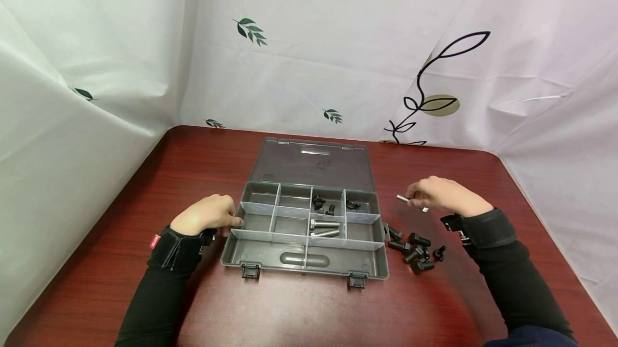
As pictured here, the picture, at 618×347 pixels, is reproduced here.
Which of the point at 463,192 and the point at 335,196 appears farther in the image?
the point at 335,196

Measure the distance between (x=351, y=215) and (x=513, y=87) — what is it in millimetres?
473

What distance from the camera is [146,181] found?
0.535 metres

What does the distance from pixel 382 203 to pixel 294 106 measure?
1.173 ft

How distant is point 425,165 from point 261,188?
473 millimetres

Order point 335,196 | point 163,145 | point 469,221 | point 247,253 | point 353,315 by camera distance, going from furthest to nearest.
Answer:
point 163,145 > point 335,196 > point 247,253 > point 353,315 > point 469,221

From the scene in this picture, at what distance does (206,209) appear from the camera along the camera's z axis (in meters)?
0.360

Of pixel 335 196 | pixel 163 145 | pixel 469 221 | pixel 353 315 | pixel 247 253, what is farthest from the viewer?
pixel 163 145

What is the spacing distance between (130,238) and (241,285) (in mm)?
248

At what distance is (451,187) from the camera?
14.85 inches

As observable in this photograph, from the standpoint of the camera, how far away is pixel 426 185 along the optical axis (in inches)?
15.66

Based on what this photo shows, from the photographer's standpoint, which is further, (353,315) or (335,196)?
(335,196)

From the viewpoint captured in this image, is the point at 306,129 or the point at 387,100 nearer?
the point at 387,100

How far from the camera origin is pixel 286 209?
48.4 centimetres

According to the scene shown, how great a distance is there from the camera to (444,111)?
1.807 feet

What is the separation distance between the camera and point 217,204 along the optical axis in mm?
378

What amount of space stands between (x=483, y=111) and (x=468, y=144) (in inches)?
4.59

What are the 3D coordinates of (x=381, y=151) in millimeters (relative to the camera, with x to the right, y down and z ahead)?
(219, -76, 671)

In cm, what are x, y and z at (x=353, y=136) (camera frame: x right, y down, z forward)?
(13.5, -12.4, 66.7)

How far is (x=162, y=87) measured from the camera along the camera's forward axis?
18.13 inches

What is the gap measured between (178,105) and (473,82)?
0.708 m

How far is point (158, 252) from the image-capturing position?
32.0 cm

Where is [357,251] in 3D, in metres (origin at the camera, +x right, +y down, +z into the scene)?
(0.101, 0.178, 0.462)
